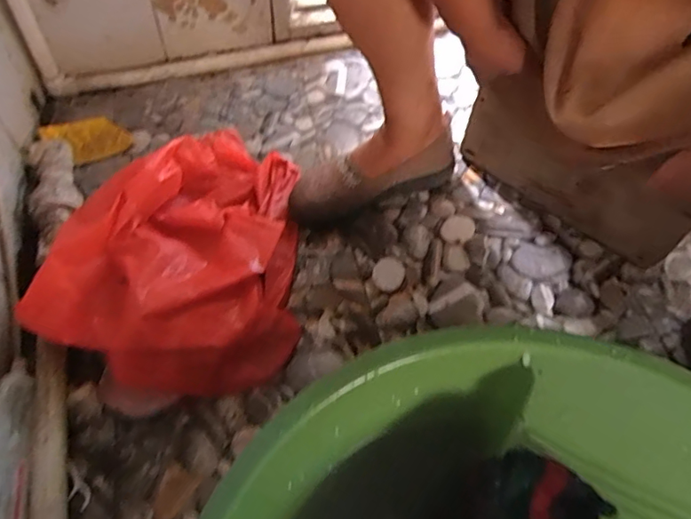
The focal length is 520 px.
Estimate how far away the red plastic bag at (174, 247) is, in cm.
61.9
